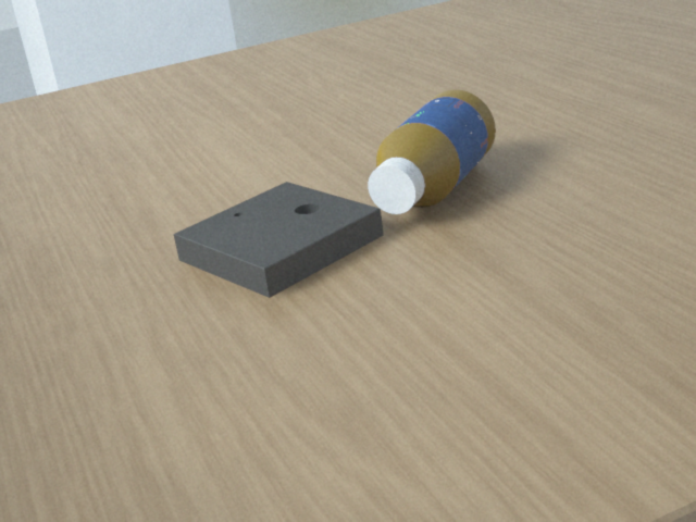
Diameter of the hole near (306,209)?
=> 15 millimetres
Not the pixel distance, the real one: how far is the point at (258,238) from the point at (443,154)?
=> 119 millimetres
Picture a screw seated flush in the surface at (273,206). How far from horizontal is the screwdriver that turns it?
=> 90 degrees
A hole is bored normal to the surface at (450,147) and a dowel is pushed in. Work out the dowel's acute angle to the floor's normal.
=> 61 degrees
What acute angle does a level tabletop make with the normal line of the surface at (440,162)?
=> 18 degrees
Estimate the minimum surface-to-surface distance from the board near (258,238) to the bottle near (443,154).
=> 5 millimetres
